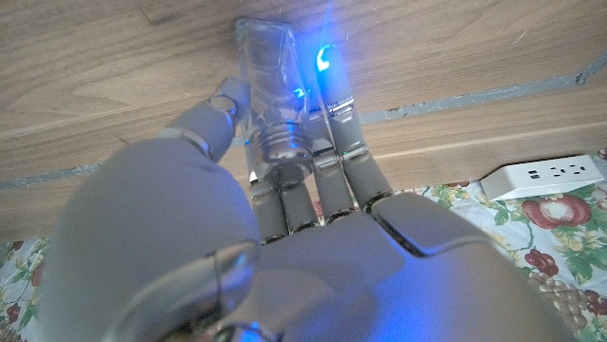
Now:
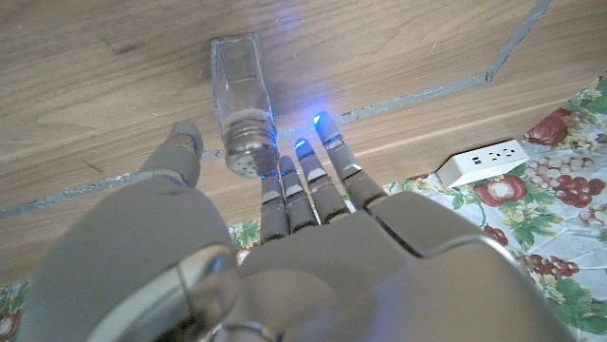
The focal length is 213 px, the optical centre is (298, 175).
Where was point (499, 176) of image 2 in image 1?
[557, 194]
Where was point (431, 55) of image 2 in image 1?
[514, 47]
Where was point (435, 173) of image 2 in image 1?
[478, 182]
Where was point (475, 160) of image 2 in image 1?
[532, 173]
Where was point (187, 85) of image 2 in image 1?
[223, 65]
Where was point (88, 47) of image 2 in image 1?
[123, 15]
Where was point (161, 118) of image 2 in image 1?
[193, 98]
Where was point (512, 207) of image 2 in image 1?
[569, 232]
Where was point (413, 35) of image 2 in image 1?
[500, 20]
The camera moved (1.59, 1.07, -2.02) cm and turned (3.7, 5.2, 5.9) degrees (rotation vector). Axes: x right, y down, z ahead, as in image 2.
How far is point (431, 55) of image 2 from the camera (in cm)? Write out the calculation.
Match in image 1: (514, 47)
Lens distortion: small, but non-square pixels can throw off triangulation
Estimated depth ≈ 21.9 cm
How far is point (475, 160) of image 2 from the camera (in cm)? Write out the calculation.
Match in image 1: (532, 173)
Lens distortion: small
With the camera's turn undone = (532, 173) rotated by (-3.7, -5.2, -5.9) degrees = (492, 165)
Disparity in x = 492 - 475 = 17 px
Pixels from centre = 492 - 298 = 194 px
Depth = (focal length · move right - pixels from centre · move ahead) / disparity = (213 · 1.59 - 194 · (-2.02)) / 17 = (338.67 - (-391.88)) / 17 = 730.55 / 17 = 43.0 cm
